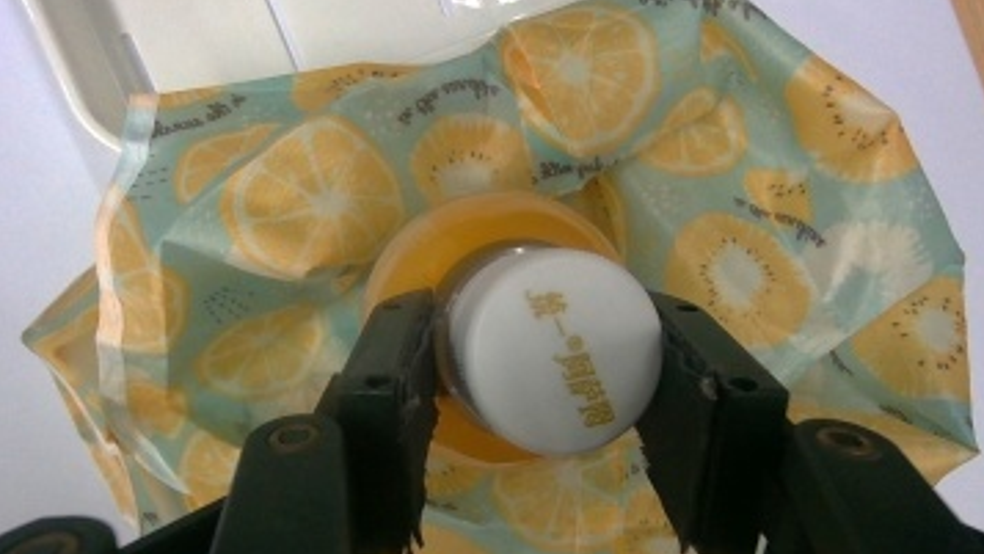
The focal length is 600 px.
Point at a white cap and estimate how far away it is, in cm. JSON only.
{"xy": [552, 323], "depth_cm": 9.1}
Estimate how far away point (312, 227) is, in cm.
15.3
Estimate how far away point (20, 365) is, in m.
0.227
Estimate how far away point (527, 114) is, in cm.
18.2
